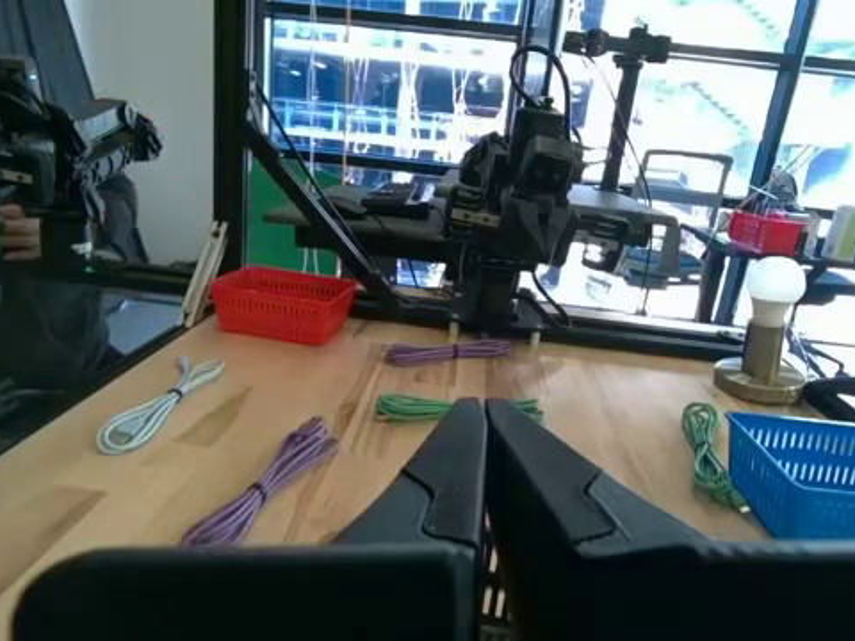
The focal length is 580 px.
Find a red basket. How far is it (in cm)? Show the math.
Position in the image: (770, 234)
Edge pixels: (727, 228), (797, 240)
Size in pixels = √((797 - 727)² + (240 - 228)²) = 71 px
Real size ≈ 28.8 cm
Depth = focal length × real size / size in pixels = 580 × 28.8 / 71 = 235.3 cm
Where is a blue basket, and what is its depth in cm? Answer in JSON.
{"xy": [813, 460], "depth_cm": 47.6}
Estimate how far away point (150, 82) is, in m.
3.236
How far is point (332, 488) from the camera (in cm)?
41.7
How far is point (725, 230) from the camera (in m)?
2.563
